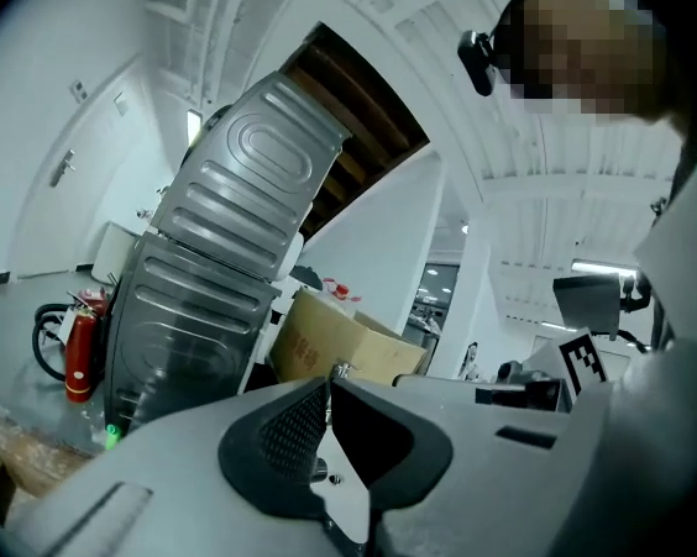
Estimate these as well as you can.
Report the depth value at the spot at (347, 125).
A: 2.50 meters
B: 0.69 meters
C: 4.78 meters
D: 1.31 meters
D: 1.31 meters
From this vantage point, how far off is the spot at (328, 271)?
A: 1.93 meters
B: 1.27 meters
A: 1.93 meters
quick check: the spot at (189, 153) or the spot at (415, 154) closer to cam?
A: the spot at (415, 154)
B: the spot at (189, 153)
B: the spot at (189, 153)
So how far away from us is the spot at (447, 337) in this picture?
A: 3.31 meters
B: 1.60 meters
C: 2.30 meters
B: 1.60 meters
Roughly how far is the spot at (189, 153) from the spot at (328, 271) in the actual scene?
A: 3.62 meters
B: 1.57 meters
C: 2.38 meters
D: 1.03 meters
B: 1.57 meters
